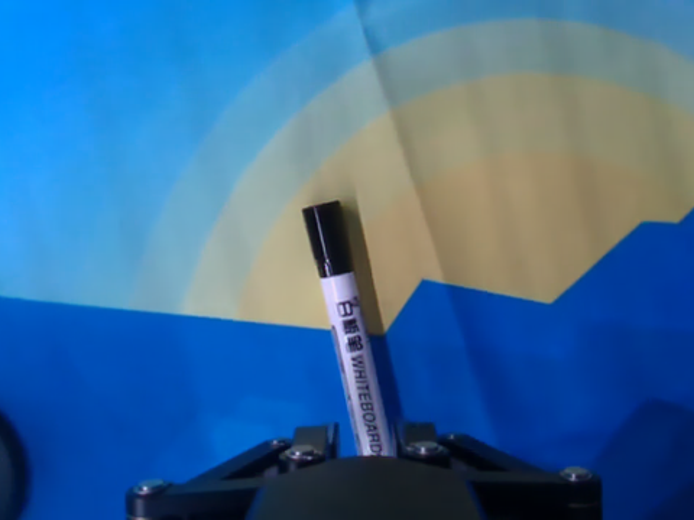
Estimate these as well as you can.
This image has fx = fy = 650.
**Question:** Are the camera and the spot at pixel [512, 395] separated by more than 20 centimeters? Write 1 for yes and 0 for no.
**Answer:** 1

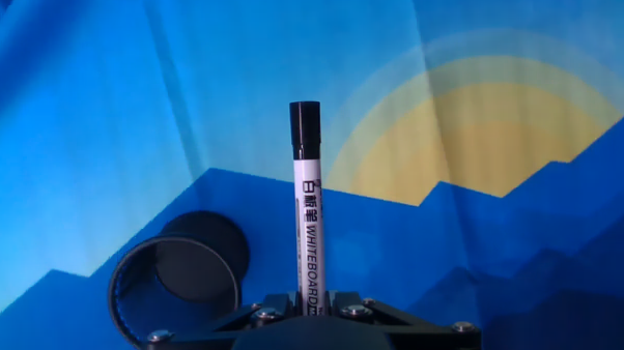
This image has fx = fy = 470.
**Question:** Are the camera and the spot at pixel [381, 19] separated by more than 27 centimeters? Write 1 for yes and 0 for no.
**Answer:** 1

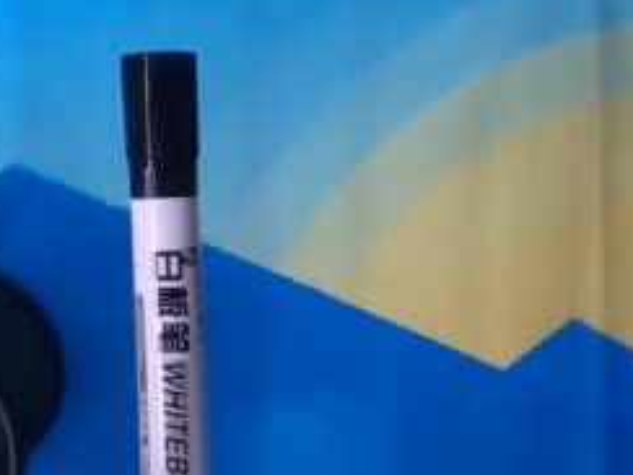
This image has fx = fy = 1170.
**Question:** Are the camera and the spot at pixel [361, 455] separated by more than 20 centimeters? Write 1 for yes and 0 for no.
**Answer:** 1

